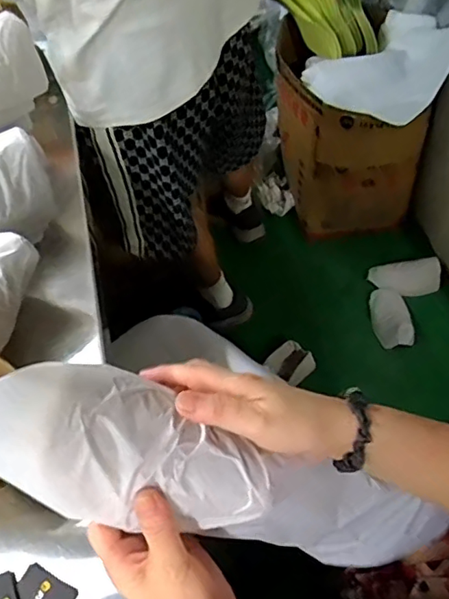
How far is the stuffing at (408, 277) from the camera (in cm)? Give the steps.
Edges: (367, 280), (441, 269)
Physical size ≈ 21.5 cm
Apparent size = √((441 − 367)² + (280 − 269)²) = 75 px
Focal length ≈ 530 px
Distance = focal length × physical size / apparent size = 530 × 21.5 / 75 = 151.9 cm
